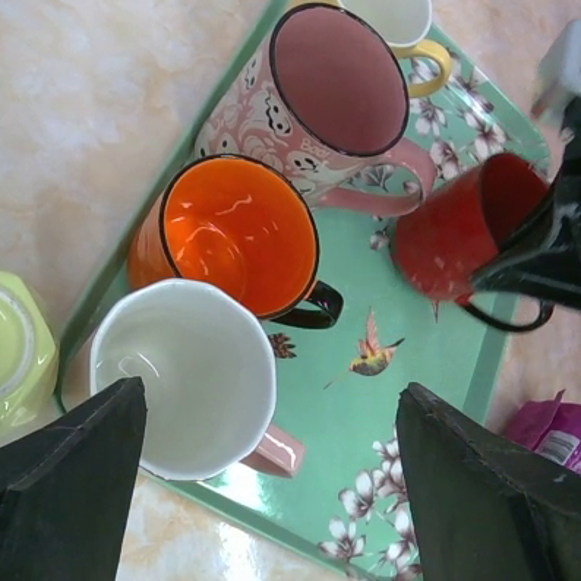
Identify which of the tray at pixel <338, 514> and the black handle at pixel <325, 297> is farther from the gripper's fingertips. the tray
Determine whether the gripper fingers lie to the left or right of the pink ghost-print mug in image coordinates. left
Find the purple packet in the image. Is the black handle to the right or left of it? left
Starting at the black handle in the picture, would you move down or up to reach the purple packet? down
Answer up or down. In the frame, which way is the black handle from the pink ghost-print mug? down
